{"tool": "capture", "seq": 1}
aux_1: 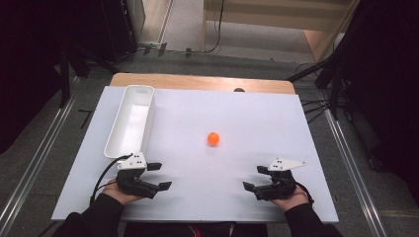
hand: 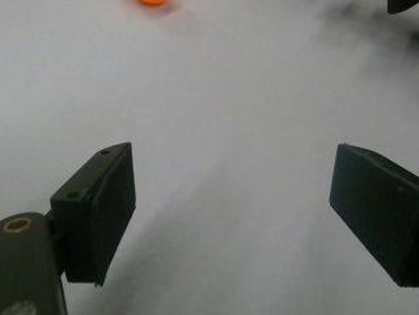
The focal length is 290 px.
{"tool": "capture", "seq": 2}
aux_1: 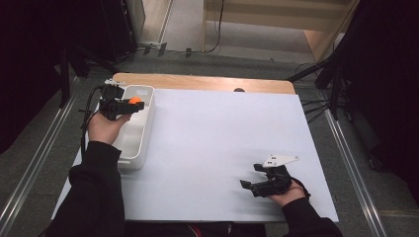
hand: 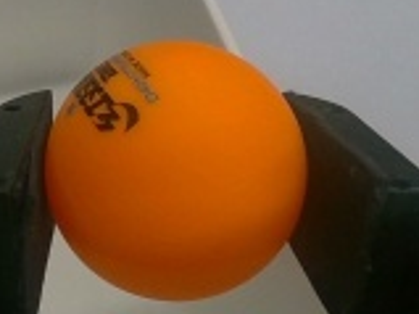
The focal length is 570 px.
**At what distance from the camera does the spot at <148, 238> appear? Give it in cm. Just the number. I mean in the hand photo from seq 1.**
12.9

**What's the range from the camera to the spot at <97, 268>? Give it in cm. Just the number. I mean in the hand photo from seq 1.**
6.8

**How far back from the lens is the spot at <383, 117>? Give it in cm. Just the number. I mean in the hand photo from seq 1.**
22.2

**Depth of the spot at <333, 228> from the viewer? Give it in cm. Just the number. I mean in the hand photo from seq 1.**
15.4

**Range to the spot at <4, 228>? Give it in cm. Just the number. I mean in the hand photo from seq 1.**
6.2

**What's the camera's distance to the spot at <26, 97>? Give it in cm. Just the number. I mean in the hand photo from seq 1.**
15.7

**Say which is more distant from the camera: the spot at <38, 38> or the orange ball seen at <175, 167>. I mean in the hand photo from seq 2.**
spot at <38, 38>

